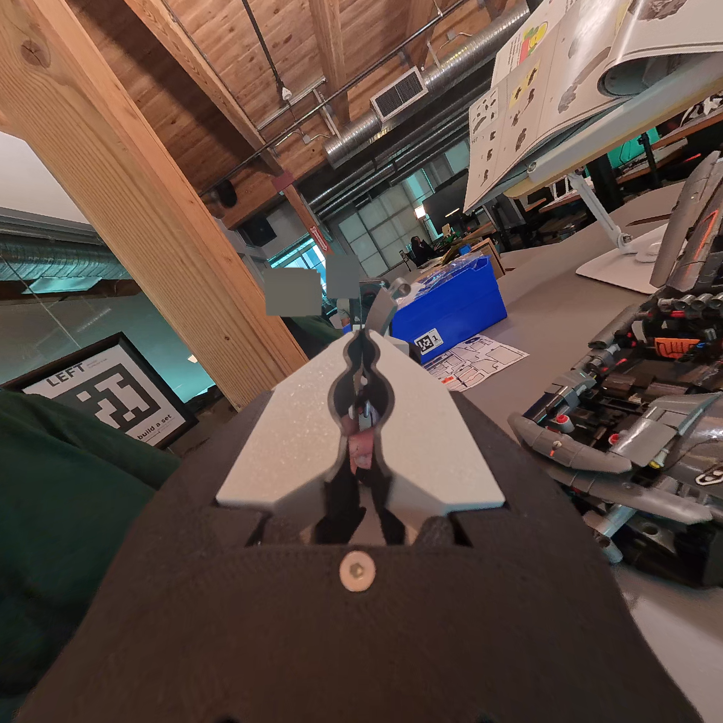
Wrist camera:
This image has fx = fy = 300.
Does the spot at pixel <680, 478> or the wooden post @ <156, 234> sit farther from the camera? -> the wooden post @ <156, 234>
How far does the paper sheet @ <473, 363> lie from the point of view of this shot (mm)? -> 414mm from the camera.
I want to know how far the spot at pixel <510, 618> is from the camera. Report lengths in mm. -> Maybe 45mm.
Which is the far one, the spot at pixel <353, 33> or the open instruction booklet @ <567, 78>? -> The spot at pixel <353, 33>, I'd say.
How far from the camera would you say the spot at pixel <417, 412> is (mm)? -> The camera is 87mm from the spot at pixel <417, 412>.
